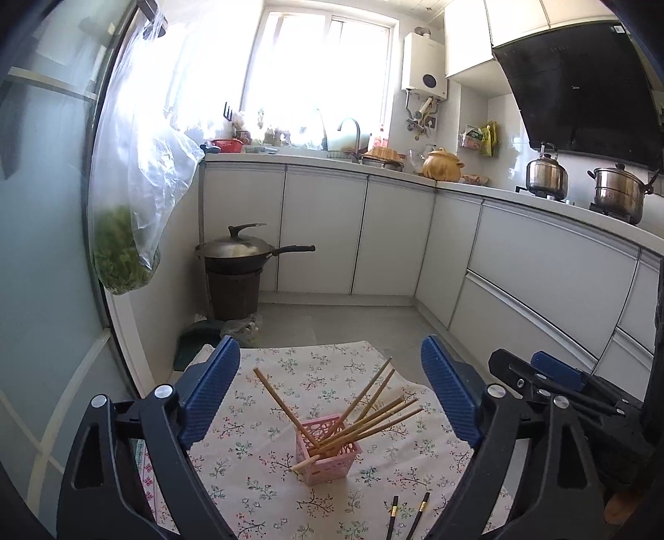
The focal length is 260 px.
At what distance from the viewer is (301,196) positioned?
1180 mm

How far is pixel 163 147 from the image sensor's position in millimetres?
248

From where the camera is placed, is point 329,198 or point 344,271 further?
point 344,271

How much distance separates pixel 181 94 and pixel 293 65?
1.299m

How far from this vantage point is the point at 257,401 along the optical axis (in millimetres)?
449

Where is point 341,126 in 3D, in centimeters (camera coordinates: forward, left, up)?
(136.4, -5.5, 87.5)

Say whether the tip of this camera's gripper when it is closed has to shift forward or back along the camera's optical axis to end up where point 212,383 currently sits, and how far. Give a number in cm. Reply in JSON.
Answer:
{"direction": "back", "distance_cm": 4.6}

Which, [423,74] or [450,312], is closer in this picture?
[450,312]

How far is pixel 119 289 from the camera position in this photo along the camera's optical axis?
0.219 meters

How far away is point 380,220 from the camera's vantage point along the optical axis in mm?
1292

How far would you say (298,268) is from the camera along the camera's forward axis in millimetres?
1311

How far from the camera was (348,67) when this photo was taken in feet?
4.995

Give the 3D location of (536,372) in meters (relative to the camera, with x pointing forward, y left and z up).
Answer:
(0.110, -0.124, -0.062)

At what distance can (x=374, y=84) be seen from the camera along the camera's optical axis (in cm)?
158.9

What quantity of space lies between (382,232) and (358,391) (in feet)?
3.140

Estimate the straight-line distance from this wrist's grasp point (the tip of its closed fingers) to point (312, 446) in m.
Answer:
0.290

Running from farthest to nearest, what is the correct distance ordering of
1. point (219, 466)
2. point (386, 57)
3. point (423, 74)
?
point (386, 57) > point (423, 74) > point (219, 466)

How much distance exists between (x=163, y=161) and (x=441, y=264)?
126.8 centimetres

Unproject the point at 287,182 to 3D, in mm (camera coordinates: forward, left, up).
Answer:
(1145, 211, 419)

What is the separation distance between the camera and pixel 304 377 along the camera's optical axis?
53.8 cm

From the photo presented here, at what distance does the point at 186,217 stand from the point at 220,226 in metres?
0.238

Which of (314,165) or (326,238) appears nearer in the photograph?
(314,165)

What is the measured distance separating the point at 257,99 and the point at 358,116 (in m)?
0.768

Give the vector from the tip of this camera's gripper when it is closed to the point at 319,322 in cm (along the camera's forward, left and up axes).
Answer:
(115.4, 6.7, -22.1)

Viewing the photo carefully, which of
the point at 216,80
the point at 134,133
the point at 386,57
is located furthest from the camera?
the point at 386,57

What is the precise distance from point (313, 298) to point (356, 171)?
2.313ft

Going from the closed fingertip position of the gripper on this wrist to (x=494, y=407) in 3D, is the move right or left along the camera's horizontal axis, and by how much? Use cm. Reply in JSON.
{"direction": "right", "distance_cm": 5.2}
